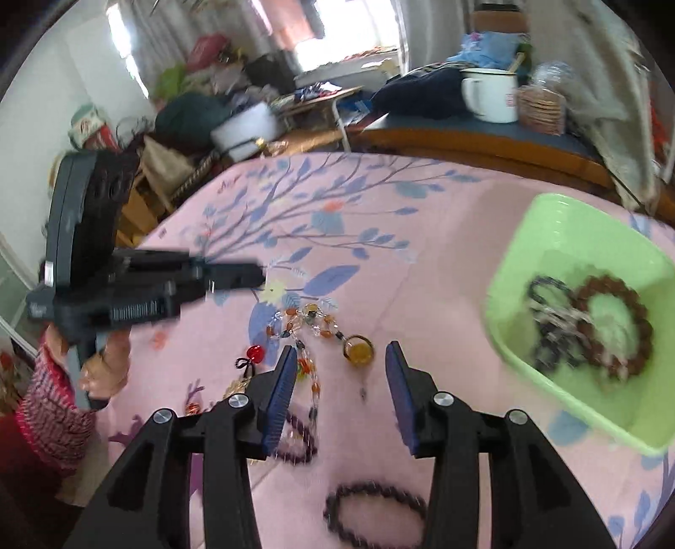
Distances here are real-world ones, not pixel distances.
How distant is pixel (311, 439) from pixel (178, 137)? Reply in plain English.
It's about 174.7cm.

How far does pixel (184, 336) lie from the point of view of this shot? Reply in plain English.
25.5cm or so.

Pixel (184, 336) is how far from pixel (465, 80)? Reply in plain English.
Best guess: 50.3cm.

